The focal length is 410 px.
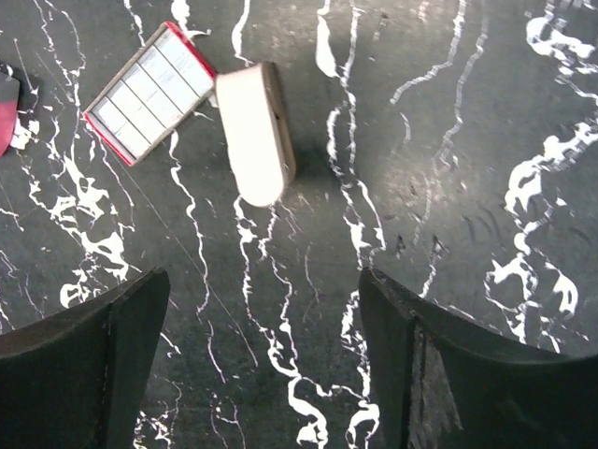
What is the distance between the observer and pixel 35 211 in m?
0.246

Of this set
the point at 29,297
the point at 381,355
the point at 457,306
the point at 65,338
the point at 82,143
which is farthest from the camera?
the point at 29,297

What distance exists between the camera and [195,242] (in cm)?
24.6

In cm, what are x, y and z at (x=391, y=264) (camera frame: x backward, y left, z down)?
(-24.3, -5.5, 2.4)

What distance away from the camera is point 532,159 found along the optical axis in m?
0.214

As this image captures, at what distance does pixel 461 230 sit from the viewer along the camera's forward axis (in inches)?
9.12

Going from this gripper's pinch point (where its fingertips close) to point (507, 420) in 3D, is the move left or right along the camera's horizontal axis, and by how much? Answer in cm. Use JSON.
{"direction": "right", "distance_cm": 4.3}

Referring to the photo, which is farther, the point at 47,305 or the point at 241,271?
the point at 47,305

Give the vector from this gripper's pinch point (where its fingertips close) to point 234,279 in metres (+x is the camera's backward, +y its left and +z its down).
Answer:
(-0.106, 0.027, 0.015)

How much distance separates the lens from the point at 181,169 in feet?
0.753

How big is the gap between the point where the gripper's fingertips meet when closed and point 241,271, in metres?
0.106

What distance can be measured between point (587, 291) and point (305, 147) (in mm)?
184

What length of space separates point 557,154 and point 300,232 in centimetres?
14.0

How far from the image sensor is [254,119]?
0.181m

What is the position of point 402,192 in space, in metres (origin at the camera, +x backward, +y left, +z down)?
(-0.226, -0.056, -0.018)

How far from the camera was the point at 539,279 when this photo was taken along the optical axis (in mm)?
240

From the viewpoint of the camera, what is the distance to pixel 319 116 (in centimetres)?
21.3

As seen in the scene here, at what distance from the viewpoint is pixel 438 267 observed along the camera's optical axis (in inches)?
9.49

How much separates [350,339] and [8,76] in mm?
249

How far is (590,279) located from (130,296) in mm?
249

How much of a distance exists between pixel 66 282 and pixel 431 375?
0.261 meters

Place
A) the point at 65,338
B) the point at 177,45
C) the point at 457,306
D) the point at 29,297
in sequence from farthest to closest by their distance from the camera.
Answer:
the point at 29,297, the point at 457,306, the point at 177,45, the point at 65,338

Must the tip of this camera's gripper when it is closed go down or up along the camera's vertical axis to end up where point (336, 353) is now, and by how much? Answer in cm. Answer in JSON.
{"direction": "down", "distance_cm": 6.6}

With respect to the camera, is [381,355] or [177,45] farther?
[177,45]

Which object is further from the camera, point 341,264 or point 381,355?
point 341,264

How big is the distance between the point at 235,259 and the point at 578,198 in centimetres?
19.3

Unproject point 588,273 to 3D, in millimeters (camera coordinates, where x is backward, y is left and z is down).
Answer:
(-236, -165, 28)
